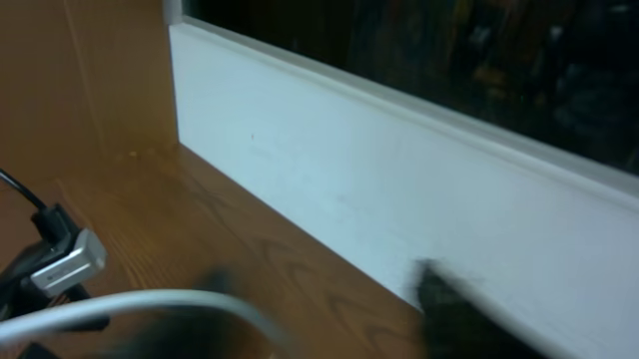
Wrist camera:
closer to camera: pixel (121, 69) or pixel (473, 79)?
pixel (473, 79)
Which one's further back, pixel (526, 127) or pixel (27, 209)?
pixel (27, 209)
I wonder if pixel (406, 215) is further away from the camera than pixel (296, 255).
no
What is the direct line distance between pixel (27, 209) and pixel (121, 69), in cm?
41.1
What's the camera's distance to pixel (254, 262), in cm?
70.0
